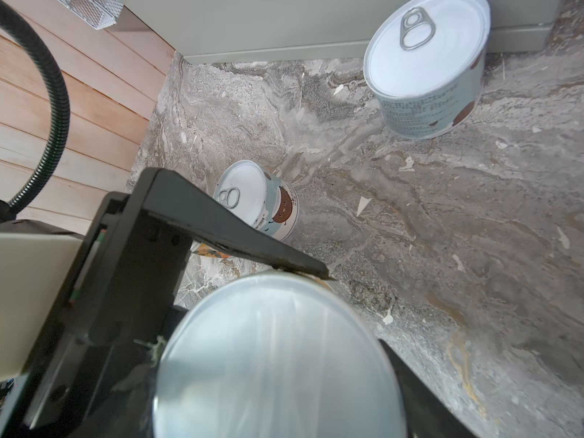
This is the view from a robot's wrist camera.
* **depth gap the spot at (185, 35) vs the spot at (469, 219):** 19 cm
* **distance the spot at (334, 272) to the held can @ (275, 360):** 17 cm
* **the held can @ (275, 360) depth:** 7 cm
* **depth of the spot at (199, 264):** 35 cm
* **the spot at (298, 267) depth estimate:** 10 cm
